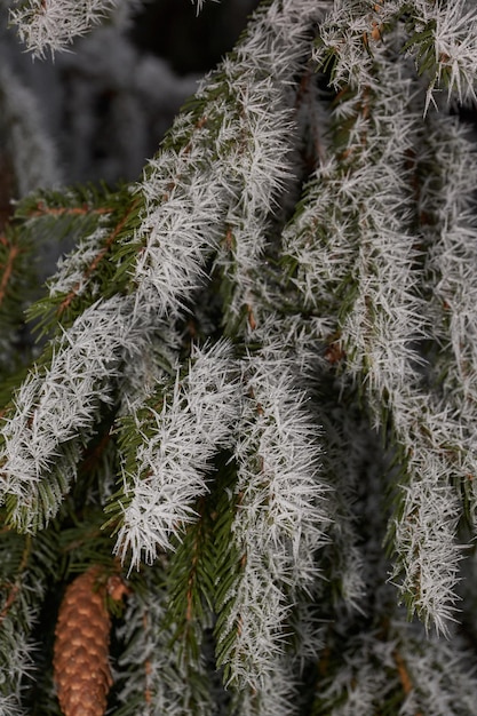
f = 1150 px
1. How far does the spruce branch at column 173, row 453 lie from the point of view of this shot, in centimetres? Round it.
Its depth is about 63cm.
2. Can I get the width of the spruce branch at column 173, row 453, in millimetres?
Probably around 51mm.
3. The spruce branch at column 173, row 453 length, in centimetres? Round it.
That's around 13cm.
